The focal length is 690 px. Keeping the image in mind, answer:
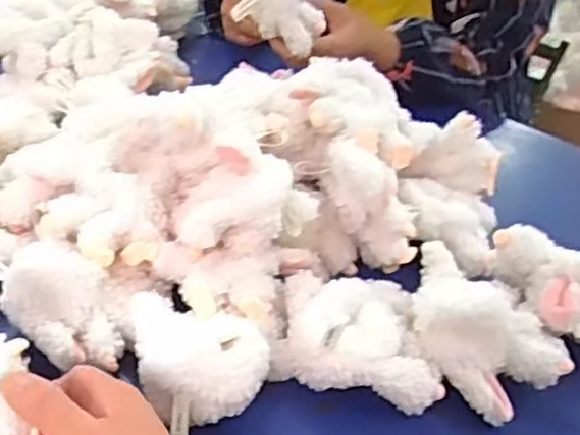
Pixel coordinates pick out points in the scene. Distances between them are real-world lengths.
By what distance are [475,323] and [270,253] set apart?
0.157m

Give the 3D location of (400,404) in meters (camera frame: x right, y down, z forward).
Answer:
(0.074, 0.130, 0.477)

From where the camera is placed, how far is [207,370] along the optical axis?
1.405ft

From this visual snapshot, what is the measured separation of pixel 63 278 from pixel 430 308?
256 millimetres

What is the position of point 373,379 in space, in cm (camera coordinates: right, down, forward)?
(5.5, 11.0, 46.8)

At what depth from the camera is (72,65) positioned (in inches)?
28.28

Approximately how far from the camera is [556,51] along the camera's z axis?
130.2 centimetres

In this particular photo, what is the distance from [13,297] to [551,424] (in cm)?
38.8

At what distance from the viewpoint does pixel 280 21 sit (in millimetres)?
751

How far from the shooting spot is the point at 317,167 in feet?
2.023

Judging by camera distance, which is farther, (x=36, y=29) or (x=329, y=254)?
(x=36, y=29)

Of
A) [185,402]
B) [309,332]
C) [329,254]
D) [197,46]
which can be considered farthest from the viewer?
[197,46]

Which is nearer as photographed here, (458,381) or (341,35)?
(458,381)

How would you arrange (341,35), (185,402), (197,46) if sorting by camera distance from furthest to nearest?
1. (197,46)
2. (341,35)
3. (185,402)

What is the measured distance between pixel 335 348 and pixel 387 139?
7.98 inches

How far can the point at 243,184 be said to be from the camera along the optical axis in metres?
0.484

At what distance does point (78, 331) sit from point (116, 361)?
3.3 cm

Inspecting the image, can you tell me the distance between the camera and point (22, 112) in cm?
61.7

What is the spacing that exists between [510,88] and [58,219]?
2.836ft

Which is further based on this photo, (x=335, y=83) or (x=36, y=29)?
(x=36, y=29)

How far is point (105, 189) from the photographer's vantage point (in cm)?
51.4

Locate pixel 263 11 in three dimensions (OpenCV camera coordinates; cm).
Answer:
(-3.1, -21.2, 75.1)

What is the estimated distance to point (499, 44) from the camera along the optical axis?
0.938 metres
